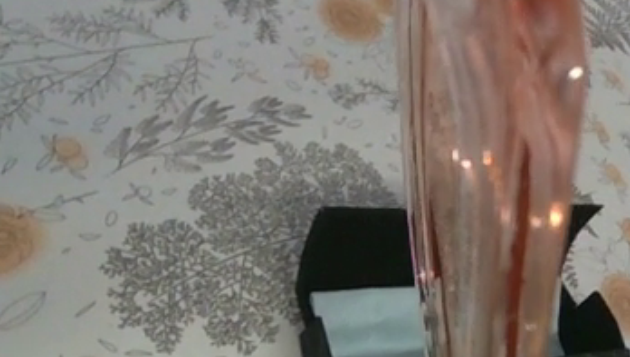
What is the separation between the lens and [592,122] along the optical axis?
0.518 m

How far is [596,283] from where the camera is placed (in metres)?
0.437

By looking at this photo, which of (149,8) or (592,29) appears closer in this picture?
(149,8)

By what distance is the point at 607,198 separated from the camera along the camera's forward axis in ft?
1.574

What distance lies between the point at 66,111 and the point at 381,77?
17.4cm

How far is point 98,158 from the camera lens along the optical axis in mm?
365

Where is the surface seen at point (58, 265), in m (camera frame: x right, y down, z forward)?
(-0.099, 0.034, 0.333)

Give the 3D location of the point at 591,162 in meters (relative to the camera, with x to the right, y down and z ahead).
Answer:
(0.181, -0.011, 0.493)

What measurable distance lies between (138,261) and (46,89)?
9.1 cm

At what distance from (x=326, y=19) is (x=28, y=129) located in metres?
0.183

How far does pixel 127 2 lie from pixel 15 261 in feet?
0.503

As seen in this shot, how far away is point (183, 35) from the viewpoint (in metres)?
0.421

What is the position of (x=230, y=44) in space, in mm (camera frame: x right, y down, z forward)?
(-42, -71, 430)

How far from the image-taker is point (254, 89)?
0.420 m

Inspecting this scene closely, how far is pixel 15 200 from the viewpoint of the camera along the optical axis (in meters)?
0.342

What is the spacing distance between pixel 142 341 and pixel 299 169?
0.388 feet

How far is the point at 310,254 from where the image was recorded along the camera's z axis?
343 mm

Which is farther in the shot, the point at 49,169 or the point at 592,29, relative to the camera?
the point at 592,29

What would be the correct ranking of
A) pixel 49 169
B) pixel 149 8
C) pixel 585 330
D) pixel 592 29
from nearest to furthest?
pixel 49 169 → pixel 585 330 → pixel 149 8 → pixel 592 29

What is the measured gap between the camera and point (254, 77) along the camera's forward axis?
0.424 m

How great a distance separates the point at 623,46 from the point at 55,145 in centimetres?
42.5

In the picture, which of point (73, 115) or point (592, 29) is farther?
point (592, 29)

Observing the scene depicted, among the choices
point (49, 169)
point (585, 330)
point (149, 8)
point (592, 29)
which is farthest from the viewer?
point (592, 29)
